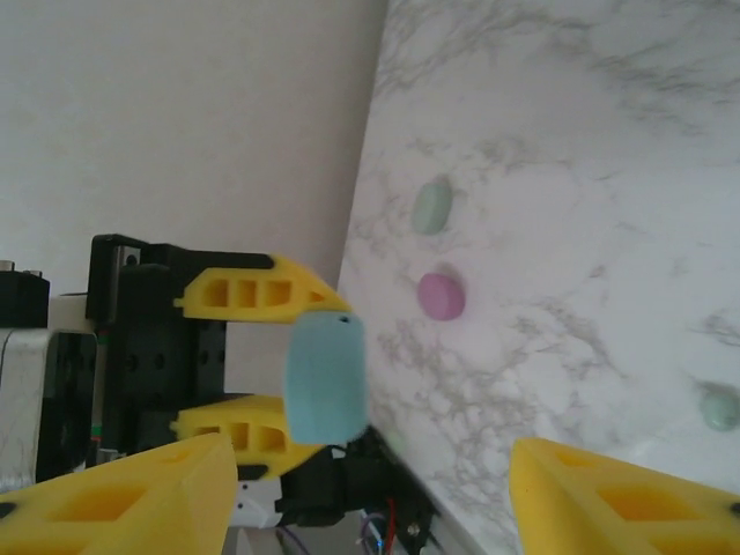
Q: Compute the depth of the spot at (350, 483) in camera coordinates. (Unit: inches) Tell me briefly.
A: Seen from the camera, the spot at (350, 483) lies at a depth of 21.0 inches.
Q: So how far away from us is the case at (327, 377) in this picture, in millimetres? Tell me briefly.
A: The z-distance from the camera to the case at (327, 377) is 144 millimetres.
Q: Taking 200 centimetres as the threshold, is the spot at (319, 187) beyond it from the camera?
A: nope
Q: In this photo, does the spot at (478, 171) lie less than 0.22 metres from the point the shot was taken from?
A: nope
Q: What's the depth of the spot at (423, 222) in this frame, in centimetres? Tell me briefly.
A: In camera coordinates, the spot at (423, 222) has a depth of 50.8 centimetres.
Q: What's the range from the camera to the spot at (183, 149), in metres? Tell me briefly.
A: In camera coordinates, the spot at (183, 149) has a depth of 0.664 metres.
